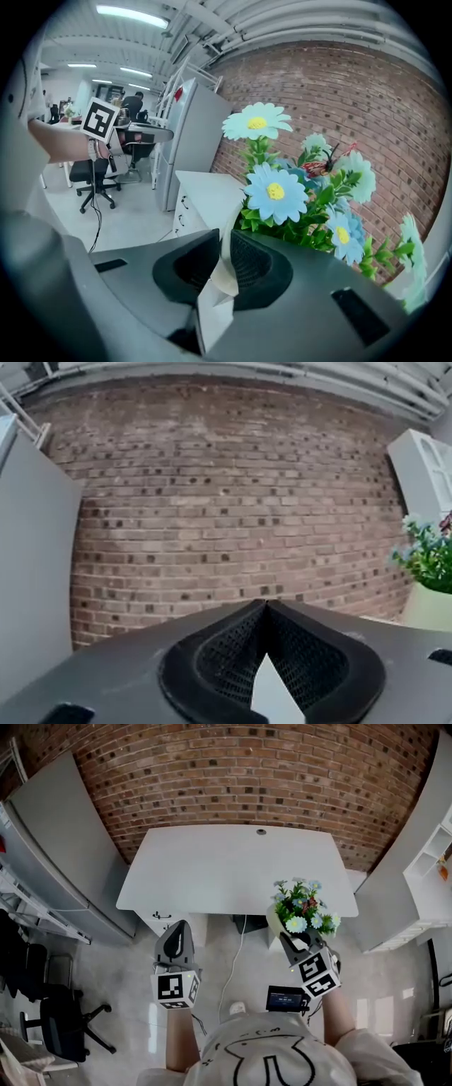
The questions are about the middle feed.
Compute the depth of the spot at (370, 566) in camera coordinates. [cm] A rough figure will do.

91 centimeters.

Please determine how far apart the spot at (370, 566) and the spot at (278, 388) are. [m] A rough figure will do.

1.46 meters.

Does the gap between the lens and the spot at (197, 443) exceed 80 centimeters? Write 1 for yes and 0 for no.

1

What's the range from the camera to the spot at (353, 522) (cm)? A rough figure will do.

95 centimeters.

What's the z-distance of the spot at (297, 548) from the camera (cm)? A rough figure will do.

92 centimeters.

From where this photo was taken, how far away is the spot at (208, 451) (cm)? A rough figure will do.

98 centimeters.

